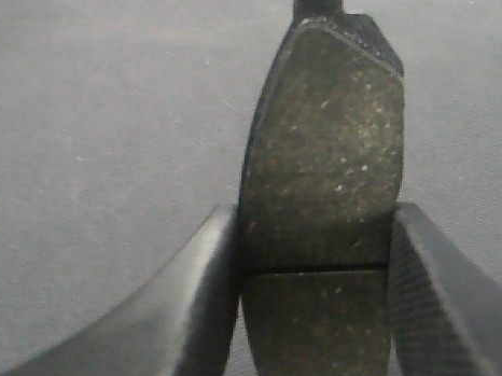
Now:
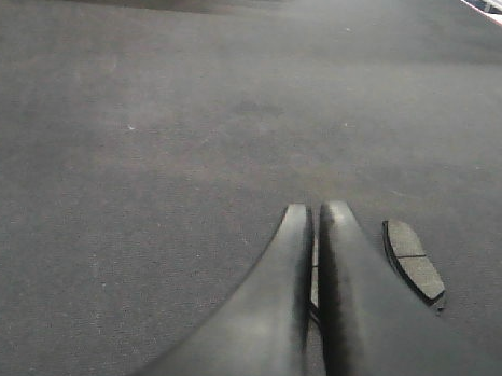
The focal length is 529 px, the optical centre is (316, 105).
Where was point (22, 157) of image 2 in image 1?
out of view
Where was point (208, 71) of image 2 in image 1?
out of view
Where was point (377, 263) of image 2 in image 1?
on the gripper
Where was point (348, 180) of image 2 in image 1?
hidden
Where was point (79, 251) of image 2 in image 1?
[48, 127]
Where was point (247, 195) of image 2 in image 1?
[223, 54]
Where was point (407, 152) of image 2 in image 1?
out of view
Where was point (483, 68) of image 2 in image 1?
out of view
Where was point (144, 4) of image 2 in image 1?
out of view
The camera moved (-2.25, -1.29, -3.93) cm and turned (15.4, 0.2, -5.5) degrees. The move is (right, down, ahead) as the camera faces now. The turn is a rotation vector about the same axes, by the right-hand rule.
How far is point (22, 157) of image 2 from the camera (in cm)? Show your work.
Same point in image 1: out of view, so can't triangulate
Estimated depth ≈ 54.0 cm
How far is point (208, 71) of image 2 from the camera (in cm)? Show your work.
Same point in image 1: out of view, so can't triangulate
Estimated depth ≈ 79.9 cm
